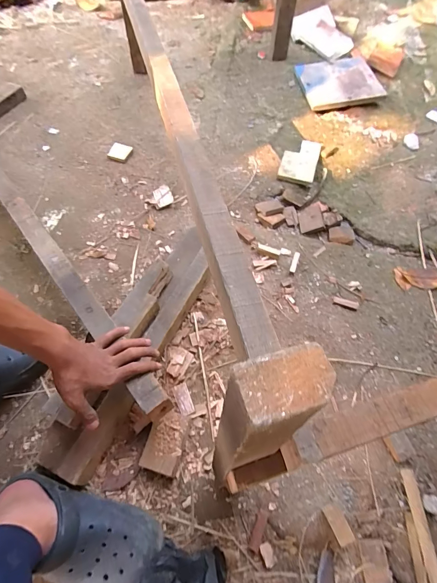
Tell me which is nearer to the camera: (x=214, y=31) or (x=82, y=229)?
(x=82, y=229)

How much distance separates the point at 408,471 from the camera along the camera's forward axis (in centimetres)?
57.7

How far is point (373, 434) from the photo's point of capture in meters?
0.36

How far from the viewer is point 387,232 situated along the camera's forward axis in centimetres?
88.2

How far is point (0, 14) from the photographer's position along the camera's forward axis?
1341mm

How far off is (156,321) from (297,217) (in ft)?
1.61

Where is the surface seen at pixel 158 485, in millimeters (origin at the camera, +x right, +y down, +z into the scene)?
(-104, 333, 579)

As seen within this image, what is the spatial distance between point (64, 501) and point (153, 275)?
40.2 centimetres

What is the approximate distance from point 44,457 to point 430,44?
1.94 m

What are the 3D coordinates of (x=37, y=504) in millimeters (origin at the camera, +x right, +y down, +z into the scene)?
(-260, 307, 485)

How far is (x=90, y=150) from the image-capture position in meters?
1.00

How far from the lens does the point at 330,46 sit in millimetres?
1331

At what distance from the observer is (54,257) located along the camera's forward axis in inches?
25.42

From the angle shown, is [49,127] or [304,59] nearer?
[49,127]

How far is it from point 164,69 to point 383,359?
2.418 ft

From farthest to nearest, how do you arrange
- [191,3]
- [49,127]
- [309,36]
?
[191,3], [309,36], [49,127]

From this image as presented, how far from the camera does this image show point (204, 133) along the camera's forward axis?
1049 millimetres

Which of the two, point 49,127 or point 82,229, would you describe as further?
point 49,127

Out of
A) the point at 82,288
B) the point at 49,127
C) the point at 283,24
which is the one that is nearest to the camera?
the point at 82,288

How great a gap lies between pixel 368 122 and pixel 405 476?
1050 mm

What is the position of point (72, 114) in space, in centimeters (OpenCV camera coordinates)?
(-46.0, -55.9, 106.1)

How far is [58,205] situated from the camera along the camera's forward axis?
0.88 metres

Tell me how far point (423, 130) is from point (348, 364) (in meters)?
0.89
